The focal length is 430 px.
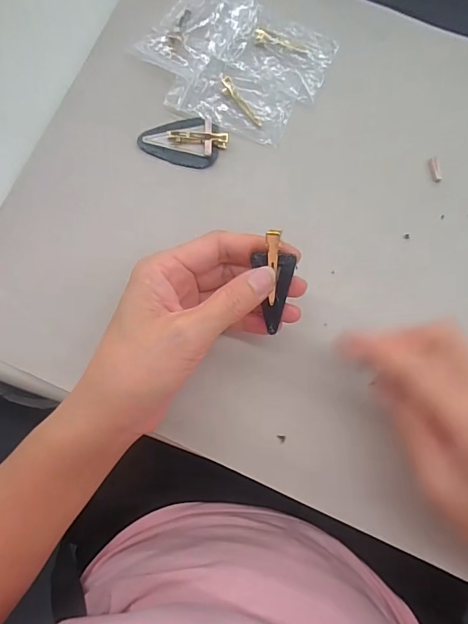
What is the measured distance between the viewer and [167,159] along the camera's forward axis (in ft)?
1.04

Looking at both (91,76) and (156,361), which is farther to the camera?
(91,76)

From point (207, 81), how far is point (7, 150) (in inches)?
6.31

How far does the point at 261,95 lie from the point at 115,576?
15.81 inches

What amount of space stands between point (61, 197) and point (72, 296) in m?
0.07

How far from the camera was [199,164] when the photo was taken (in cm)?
31.5

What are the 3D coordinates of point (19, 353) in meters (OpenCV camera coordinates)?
(-0.145, 0.028, 0.289)

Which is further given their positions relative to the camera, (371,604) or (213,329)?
(371,604)

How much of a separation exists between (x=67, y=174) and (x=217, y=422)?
20.7 cm

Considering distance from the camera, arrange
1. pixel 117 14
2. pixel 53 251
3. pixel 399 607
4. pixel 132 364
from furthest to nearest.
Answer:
pixel 399 607 > pixel 117 14 > pixel 53 251 > pixel 132 364

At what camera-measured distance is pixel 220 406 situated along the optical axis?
0.933 ft

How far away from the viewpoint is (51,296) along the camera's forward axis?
0.975 ft

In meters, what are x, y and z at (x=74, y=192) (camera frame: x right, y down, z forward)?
(-0.116, -0.086, 0.309)

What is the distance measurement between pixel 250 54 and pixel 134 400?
27.5cm

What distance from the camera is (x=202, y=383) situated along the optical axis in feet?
0.94

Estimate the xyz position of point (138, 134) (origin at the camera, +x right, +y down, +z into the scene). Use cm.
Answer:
(-7.1, -13.2, 31.9)

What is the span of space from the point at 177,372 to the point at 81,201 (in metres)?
0.17

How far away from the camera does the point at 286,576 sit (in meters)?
0.32

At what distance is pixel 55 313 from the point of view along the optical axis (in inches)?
11.67

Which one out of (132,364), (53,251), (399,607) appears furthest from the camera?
(399,607)

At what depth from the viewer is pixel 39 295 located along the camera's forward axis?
295 millimetres

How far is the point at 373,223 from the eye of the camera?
1.013 feet

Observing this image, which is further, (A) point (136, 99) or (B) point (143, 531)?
(B) point (143, 531)
